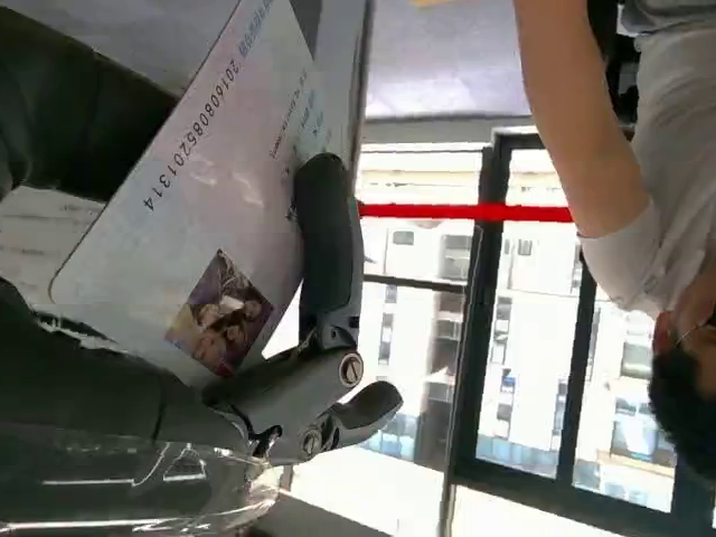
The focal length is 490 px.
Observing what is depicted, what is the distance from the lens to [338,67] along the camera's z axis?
4.408ft

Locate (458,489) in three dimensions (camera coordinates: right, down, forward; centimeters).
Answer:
(61.2, 136.5, 302.8)

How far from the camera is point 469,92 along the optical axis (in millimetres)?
2978

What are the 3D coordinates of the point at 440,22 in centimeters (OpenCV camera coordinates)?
(35.9, -108.4, 217.0)

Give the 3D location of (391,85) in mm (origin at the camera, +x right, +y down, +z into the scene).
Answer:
(188, -1070, 2858)

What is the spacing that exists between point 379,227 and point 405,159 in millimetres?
577

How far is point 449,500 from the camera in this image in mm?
3018

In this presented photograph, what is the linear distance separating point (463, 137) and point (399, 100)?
64.1 centimetres

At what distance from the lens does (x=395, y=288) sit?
3.74 meters

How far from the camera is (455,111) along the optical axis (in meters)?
3.30

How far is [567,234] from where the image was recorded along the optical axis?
10.755 ft

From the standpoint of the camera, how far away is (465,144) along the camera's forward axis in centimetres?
355.1

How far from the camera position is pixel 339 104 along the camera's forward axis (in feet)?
4.50

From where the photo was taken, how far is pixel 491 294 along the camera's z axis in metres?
3.34

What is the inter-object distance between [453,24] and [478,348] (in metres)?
1.96

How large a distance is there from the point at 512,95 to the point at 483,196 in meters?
0.79
